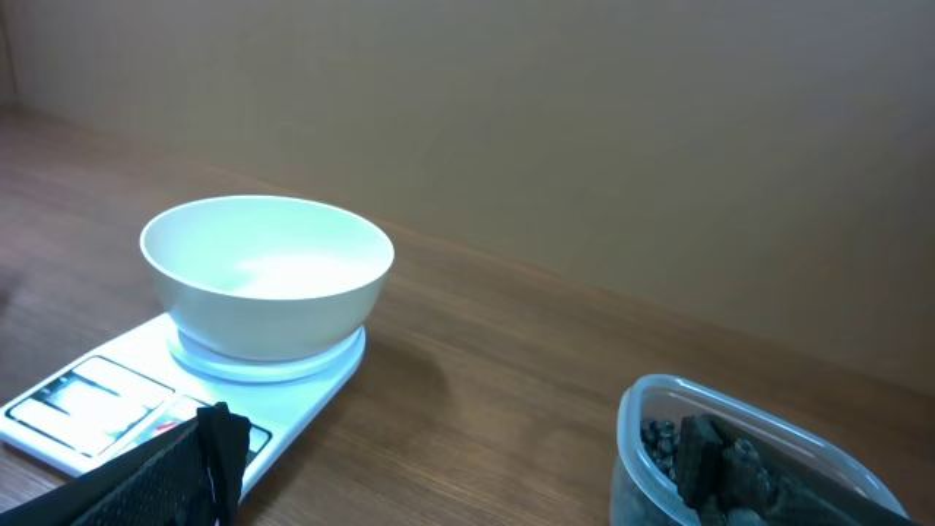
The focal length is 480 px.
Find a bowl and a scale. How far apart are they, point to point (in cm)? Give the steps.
Bowl: at (271, 263), depth ≈ 40.3 cm
Scale: at (135, 387), depth ≈ 29.5 cm
Gap across the image ≈ 8.8 cm
Depth gap = 40.3 − 29.5 = 10.8 cm
Straight-line distance = √(gap across the image² + depth gap²) = √(8.8² + 10.8²) = 13.9 cm
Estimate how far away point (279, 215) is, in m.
0.404
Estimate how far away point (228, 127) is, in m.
0.707
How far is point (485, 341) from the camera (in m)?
0.462
